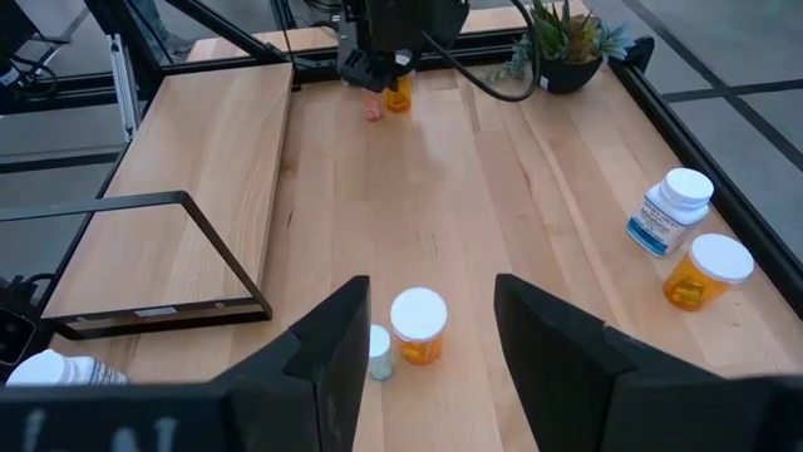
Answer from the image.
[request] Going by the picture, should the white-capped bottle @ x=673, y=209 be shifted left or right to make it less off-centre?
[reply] Left
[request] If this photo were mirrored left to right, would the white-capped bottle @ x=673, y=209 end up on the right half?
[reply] No
